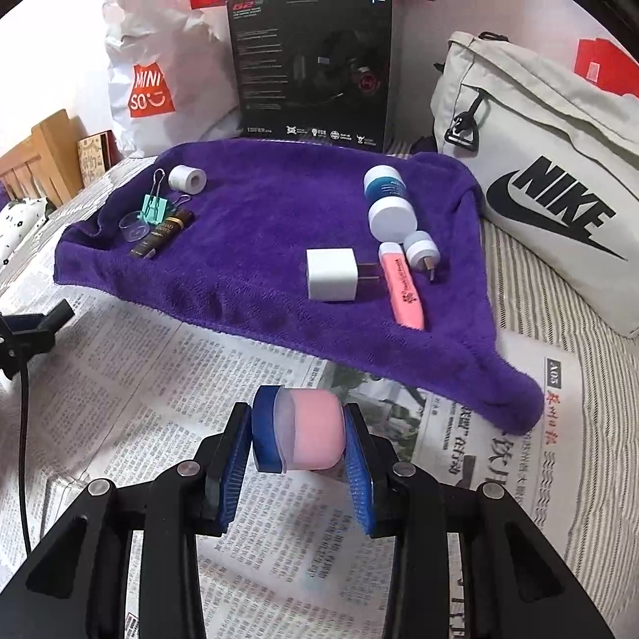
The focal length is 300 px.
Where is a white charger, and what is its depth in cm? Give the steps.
Location: (331, 280)
Edges: (307, 275), (358, 274)
Size in pixels = sqrt((358 - 307)^2 + (275 - 274)^2) = 51 px
True size: about 3.0 cm
Distance from the camera = focal length * true size / size in pixels = 300 * 3.0 / 51 = 17.6 cm
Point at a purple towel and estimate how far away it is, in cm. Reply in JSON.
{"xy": [251, 236], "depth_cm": 23.0}
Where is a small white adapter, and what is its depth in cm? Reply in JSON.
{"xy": [422, 249], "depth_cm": 18.2}
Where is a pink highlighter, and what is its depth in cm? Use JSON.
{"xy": [404, 290], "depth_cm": 17.4}
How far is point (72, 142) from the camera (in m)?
0.559
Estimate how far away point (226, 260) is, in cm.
21.5
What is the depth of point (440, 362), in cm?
13.2
